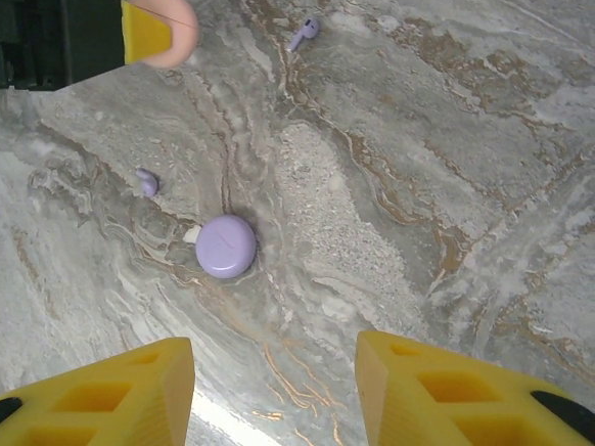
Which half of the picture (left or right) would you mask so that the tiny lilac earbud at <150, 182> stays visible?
Right
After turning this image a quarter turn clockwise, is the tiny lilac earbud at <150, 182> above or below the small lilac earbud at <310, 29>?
Above
